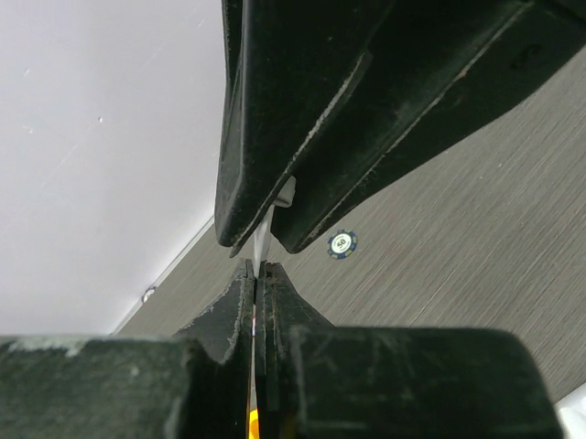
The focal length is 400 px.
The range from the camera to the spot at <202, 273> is 61.4 centimeters.
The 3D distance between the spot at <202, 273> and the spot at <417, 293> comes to 33.7 centimeters.
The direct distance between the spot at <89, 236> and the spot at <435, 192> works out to 50.2 centimeters.
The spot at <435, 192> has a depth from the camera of 45.9 centimeters.
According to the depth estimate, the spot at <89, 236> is 59.6 centimeters from the camera.
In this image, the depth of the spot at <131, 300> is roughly 68.5 centimeters.
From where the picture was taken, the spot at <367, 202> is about 50.6 centimeters away.
